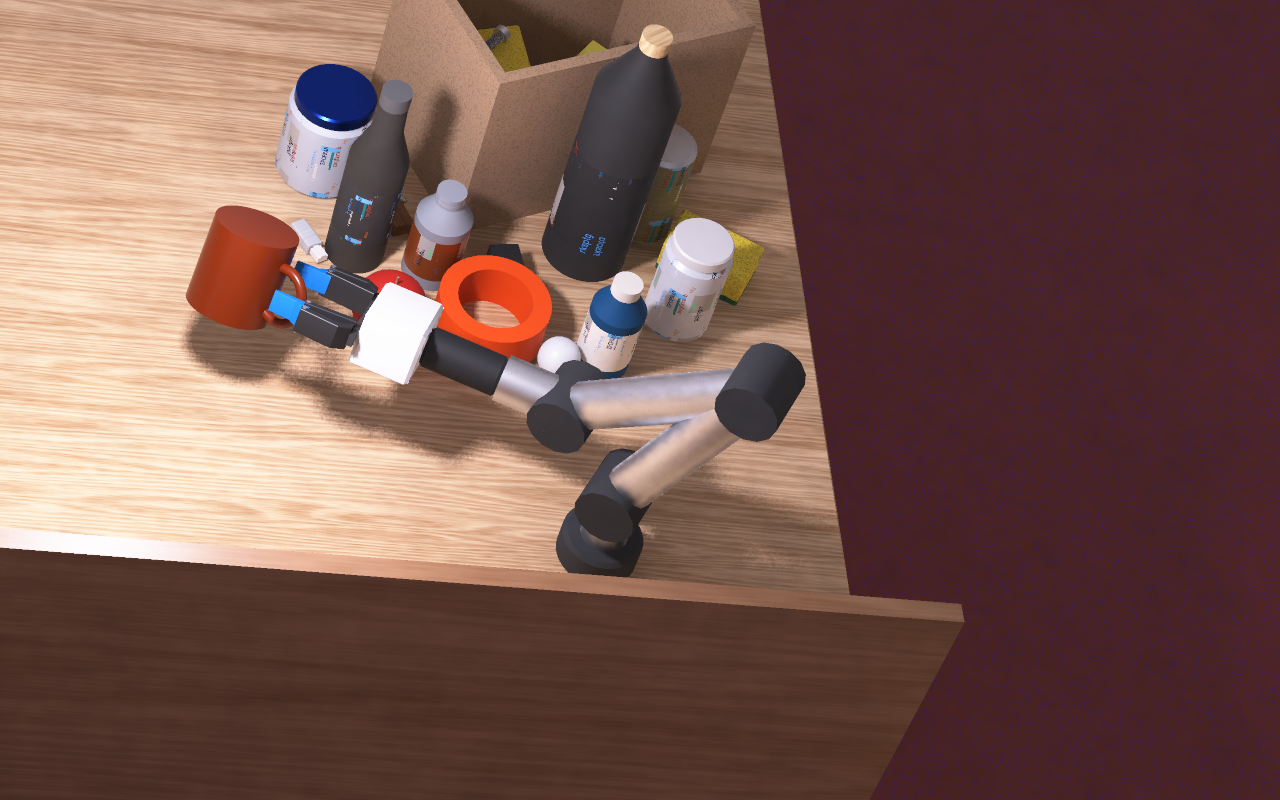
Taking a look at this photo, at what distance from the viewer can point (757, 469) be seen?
340.7 cm

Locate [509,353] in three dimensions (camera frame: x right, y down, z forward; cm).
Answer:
(-12.8, -4.6, 338.2)

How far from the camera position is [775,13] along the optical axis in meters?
4.794

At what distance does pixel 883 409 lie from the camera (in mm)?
4368

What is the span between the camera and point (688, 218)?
11.647 ft

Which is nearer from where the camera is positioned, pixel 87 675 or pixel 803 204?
pixel 87 675

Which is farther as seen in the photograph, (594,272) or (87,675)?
(594,272)

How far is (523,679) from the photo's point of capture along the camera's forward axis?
305.1 cm

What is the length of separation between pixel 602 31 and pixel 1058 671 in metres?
1.017

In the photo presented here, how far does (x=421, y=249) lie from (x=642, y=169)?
0.763 ft

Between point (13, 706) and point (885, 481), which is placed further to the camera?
point (885, 481)

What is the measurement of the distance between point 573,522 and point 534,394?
136 millimetres

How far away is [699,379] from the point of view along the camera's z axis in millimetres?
3081

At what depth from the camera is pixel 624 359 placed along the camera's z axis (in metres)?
3.413

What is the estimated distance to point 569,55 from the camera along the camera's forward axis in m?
3.705

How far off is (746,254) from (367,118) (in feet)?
1.366

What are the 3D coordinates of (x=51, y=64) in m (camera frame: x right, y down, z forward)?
(-0.600, -0.342, 3.521)
